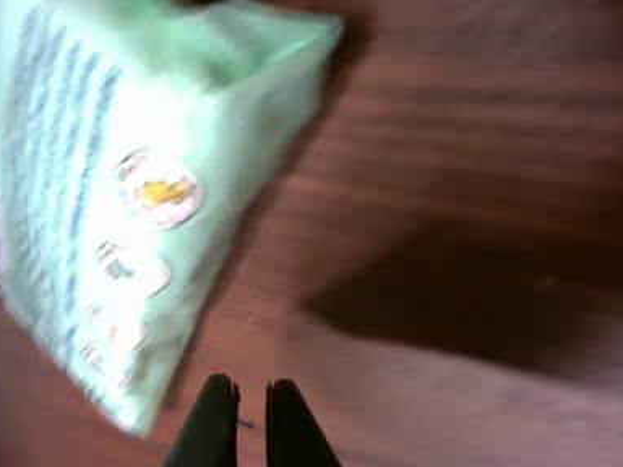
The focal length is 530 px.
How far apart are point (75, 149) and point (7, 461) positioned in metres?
0.244

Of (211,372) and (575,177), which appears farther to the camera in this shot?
(211,372)

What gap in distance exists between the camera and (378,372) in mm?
107

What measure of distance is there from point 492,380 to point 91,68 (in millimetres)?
82

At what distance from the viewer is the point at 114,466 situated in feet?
0.623

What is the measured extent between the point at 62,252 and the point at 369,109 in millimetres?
60

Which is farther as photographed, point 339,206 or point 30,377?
point 30,377

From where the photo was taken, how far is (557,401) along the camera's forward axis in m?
0.091

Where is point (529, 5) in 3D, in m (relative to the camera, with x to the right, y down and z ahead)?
(0.028, -0.029, 0.067)

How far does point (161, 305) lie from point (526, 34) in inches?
2.72

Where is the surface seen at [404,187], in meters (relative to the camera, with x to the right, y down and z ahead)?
(0.015, -0.008, 0.087)

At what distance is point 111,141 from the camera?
0.233ft

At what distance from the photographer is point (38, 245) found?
0.098 meters

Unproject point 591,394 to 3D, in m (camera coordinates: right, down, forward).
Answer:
(0.044, 0.025, 0.087)

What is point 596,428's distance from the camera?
90 mm

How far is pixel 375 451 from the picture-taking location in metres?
0.117

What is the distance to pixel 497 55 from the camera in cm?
7.2

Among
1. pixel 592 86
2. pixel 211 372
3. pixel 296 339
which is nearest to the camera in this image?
pixel 592 86

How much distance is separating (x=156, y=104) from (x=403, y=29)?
3.7 cm

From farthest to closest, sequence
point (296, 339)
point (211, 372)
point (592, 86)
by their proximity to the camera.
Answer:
point (211, 372), point (296, 339), point (592, 86)

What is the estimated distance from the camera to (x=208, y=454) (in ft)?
0.218

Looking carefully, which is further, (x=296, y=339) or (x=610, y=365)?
(x=296, y=339)
